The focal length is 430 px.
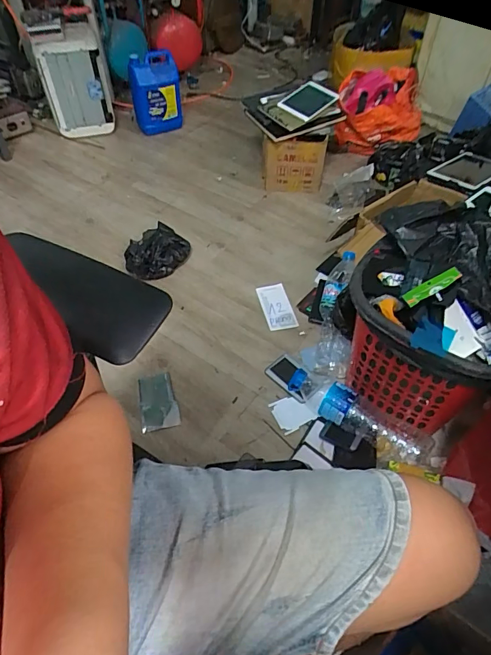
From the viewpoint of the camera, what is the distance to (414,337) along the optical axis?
703 mm

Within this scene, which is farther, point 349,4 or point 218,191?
point 349,4

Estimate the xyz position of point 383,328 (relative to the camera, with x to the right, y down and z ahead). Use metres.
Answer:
(0.237, 0.002, 0.749)

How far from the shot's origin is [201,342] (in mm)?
1151

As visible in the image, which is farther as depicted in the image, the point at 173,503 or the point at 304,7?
the point at 304,7

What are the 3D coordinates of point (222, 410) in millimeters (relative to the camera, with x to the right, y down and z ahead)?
(-54, 195, 1031)

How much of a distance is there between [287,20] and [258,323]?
1.543 m

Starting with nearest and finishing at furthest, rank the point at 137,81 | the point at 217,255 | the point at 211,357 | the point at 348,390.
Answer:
the point at 348,390
the point at 211,357
the point at 217,255
the point at 137,81

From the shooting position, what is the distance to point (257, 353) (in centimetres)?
113.0

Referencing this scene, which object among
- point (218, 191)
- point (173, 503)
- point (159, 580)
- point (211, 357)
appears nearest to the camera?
point (159, 580)

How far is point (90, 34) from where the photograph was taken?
1.701 meters

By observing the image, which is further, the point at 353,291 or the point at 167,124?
the point at 167,124

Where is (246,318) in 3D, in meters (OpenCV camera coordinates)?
(0.004, -0.025, 1.200)

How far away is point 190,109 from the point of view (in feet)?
6.728

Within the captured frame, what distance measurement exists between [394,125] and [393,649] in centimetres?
153.5

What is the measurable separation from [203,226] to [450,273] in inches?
34.11

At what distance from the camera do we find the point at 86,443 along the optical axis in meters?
0.293

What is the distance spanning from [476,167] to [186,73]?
1359 millimetres

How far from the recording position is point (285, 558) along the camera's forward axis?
366 millimetres

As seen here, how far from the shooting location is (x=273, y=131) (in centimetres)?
134.5

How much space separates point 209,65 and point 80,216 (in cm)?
104.3

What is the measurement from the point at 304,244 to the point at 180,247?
0.387 m

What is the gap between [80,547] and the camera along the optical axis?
8.67 inches
